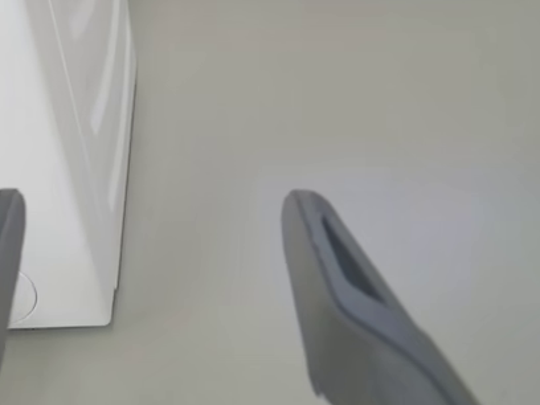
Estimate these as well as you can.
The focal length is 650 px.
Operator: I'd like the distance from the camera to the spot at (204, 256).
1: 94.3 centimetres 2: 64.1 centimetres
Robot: 2
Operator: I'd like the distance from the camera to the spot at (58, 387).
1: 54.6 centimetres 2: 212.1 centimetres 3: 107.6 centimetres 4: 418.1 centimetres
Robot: 1
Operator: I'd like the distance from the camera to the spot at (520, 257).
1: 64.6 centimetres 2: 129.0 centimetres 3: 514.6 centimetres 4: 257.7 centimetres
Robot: 1
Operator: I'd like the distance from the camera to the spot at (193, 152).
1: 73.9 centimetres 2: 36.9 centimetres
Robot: 1
